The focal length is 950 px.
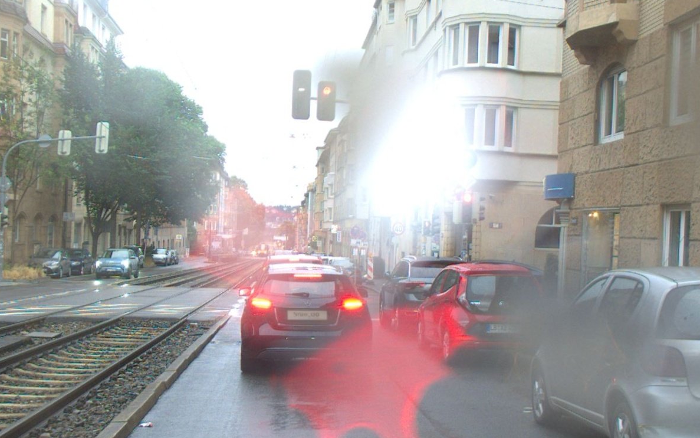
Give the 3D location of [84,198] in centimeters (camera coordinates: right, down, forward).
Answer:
(-1739, -127, 6170)

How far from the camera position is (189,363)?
12832 mm

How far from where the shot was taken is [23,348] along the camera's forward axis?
50.0 ft

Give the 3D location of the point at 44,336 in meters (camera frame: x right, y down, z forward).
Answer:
(-5.54, 2.03, 17.02)

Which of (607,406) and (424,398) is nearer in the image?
(607,406)

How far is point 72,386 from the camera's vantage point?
37.5 ft

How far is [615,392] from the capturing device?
709 centimetres

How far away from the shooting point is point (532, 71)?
131ft

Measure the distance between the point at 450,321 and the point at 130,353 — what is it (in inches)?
219

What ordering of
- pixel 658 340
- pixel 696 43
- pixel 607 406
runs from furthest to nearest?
pixel 696 43 → pixel 607 406 → pixel 658 340

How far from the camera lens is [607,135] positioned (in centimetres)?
2197

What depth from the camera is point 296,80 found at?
26837 millimetres

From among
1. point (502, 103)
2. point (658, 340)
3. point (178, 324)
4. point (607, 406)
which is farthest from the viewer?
point (502, 103)

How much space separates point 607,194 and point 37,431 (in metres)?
15.4

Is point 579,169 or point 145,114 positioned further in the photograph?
point 145,114

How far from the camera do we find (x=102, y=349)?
1647cm

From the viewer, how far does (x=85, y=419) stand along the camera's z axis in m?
8.74

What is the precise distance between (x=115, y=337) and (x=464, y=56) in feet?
82.3

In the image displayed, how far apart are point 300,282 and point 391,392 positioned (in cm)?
204

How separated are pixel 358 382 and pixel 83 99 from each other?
5255 cm

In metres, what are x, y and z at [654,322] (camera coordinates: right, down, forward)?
(2.16, 0.70, 6.82)

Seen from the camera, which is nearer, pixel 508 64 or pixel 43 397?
pixel 43 397

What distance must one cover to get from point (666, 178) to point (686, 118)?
108 cm
